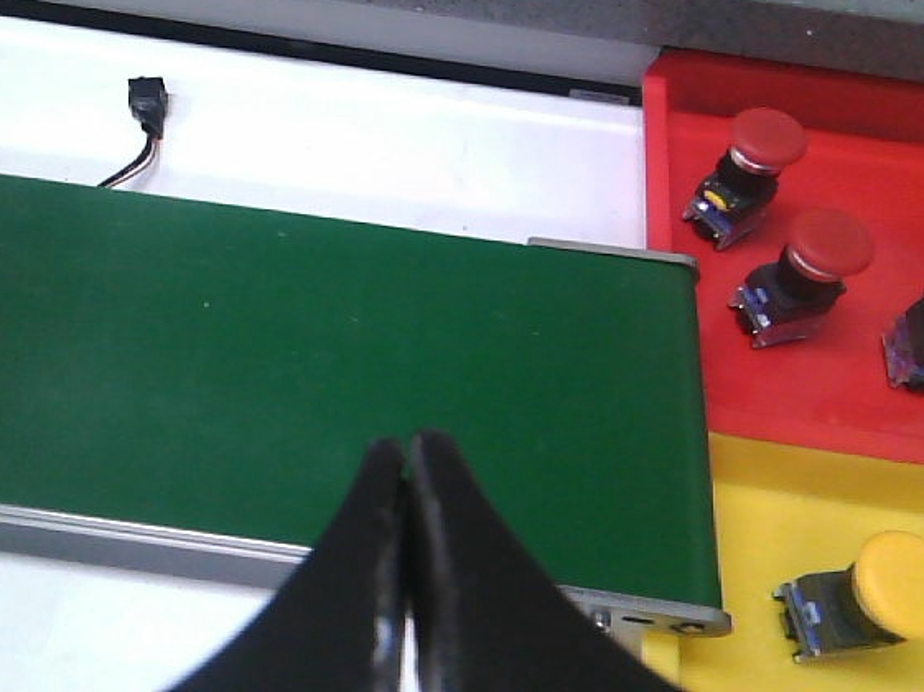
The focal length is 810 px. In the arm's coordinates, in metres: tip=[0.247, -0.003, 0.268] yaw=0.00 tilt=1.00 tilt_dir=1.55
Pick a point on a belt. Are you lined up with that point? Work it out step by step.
Belt: pixel (297, 346)
Spot straight below the gripper: below the picture
Gap right in the picture ≈ -0.045 m
Gap up in the picture ≈ 0.135 m
Picture right, in the arm's axes = (cos(yaw), sin(yaw)) = (cos(0.00), sin(0.00)) = (1.000, 0.000)
Picture up, in the arm's axes = (-sin(yaw), cos(yaw)) = (0.000, 1.000)
Move = gap right * picture right + gap up * picture up = -0.045 * (1.000, 0.000) + 0.135 * (0.000, 1.000) = (-0.045, 0.135) m
New position = tip + move = (0.247, -0.003) + (-0.045, 0.135) = (0.202, 0.132) m
Distance to move = sqrt((-0.045)^2 + 0.135^2) = 0.142 m
Lined up (within 0.02 m)? 0.142 >= 0.02, so no
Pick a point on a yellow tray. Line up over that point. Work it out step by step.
Yellow tray: pixel (804, 528)
Spot straight below the gripper: below the picture
Gap right in the picture ≈ 0.182 m
Gap up in the picture ≈ 0.085 m
Picture right, in the arm's axes = (cos(yaw), sin(yaw)) = (cos(0.00), sin(0.00)) = (1.000, 0.000)
Picture up, in the arm's axes = (-sin(yaw), cos(yaw)) = (0.000, 1.000)
Move = gap right * picture right + gap up * picture up = 0.182 * (1.000, 0.000) + 0.085 * (0.000, 1.000) = (0.182, 0.085) m
New position = tip + move = (0.247, -0.003) + (0.182, 0.085) = (0.429, 0.082) m
Distance to move = sqrt(0.182^2 + 0.085^2) = 0.201 m
Lined up before moving (within 0.02 m)? 0.201 >= 0.02, so no
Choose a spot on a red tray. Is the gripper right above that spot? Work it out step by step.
Red tray: pixel (863, 346)
Spot straight below the gripper: below the picture
Gap right in the picture ≈ 0.240 m
Gap up in the picture ≈ 0.179 m
Picture right, in the arm's axes = (cos(yaw), sin(yaw)) = (cos(0.00), sin(0.00)) = (1.000, 0.000)
Picture up, in the arm's axes = (-sin(yaw), cos(yaw)) = (0.000, 1.000)
Move = gap right * picture right + gap up * picture up = 0.240 * (1.000, 0.000) + 0.179 * (0.000, 1.000) = (0.240, 0.179) m
New position = tip + move = (0.247, -0.003) + (0.240, 0.179) = (0.487, 0.176) m
Distance to move = sqrt(0.240^2 + 0.179^2) = 0.299 m
Lined up (within 0.02 m)? 0.299 >= 0.02, so no
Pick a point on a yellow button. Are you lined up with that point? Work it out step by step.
Yellow button: pixel (873, 593)
Spot straight below the gripper: below the picture
Gap right in the picture ≈ 0.163 m
Gap up in the picture ≈ 0.036 m
Picture right, in the arm's axes = (cos(yaw), sin(yaw)) = (cos(0.00), sin(0.00)) = (1.000, 0.000)
Picture up, in the arm's axes = (-sin(yaw), cos(yaw)) = (0.000, 1.000)
Move = gap right * picture right + gap up * picture up = 0.163 * (1.000, 0.000) + 0.036 * (0.000, 1.000) = (0.163, 0.036) m
New position = tip + move = (0.247, -0.003) + (0.163, 0.036) = (0.410, 0.033) m
Distance to move = sqrt(0.163^2 + 0.036^2) = 0.167 m
Lined up (within 0.02 m)? 0.167 >= 0.02, so no
